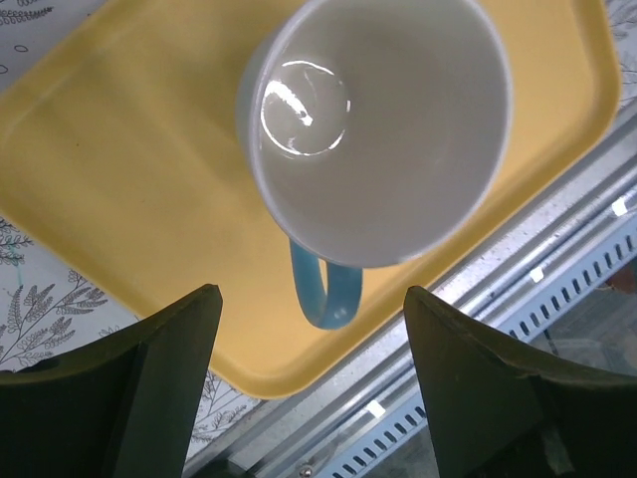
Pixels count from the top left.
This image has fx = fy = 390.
[request] What forward distance along the gripper's axis separates the fingertips from the white cup?
[reply] 0.083m
[request] Work out how far left or right the white cup is from the claw.
[reply] 0.029m to the right
